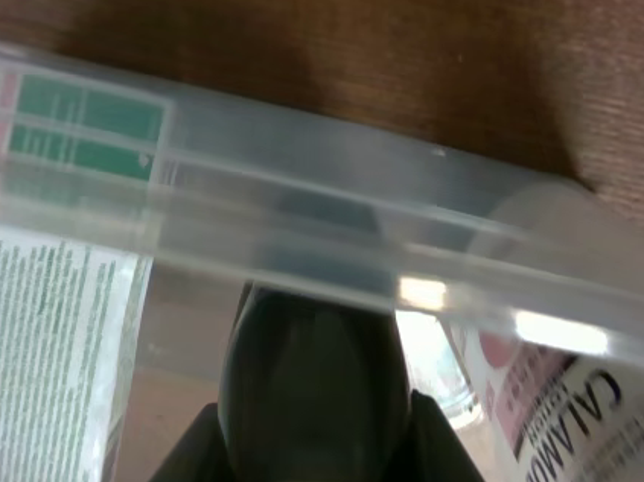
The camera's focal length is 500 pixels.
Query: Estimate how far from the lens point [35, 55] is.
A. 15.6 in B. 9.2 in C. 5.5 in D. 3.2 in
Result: C. 5.5 in
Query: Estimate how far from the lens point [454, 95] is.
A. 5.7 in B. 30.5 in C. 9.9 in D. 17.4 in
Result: A. 5.7 in
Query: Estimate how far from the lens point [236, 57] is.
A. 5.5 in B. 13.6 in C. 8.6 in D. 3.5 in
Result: A. 5.5 in
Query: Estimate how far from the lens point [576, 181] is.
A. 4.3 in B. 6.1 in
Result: B. 6.1 in
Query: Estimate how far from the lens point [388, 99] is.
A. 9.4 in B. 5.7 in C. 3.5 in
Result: B. 5.7 in
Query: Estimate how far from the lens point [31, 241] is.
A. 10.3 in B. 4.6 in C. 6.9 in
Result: B. 4.6 in
